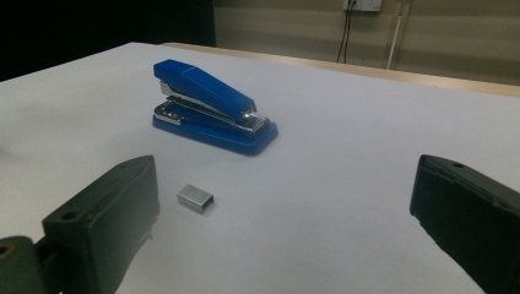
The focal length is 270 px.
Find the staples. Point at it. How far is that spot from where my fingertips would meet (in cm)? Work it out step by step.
Where the fingertips would meet: at (280, 162), depth ≈ 11.2 cm
Staples: at (194, 197), depth ≈ 18.9 cm
Ahead = object depth − fingertip depth = 18.9 − 11.2 = 7.7 cm
Right of the fingertips ≈ -5.5 cm
Down from the fingertips ≈ 3.0 cm
Straight-line distance = √(ahead² + right² + down²) = √(7.7² + (-5.5)² + 3.0²) = 9.9 cm
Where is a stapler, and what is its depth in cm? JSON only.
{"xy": [211, 107], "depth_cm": 24.7}
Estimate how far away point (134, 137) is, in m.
0.269
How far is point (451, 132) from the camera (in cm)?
25.0
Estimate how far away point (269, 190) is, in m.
0.200
